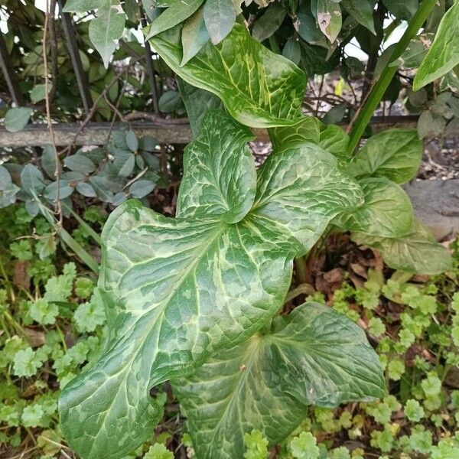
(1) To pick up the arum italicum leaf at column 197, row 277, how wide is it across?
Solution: 194 millimeters
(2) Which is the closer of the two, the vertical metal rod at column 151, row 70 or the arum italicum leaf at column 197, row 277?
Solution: The arum italicum leaf
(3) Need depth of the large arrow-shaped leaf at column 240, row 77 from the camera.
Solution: 869 millimeters
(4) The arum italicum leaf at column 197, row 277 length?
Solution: 395 millimeters
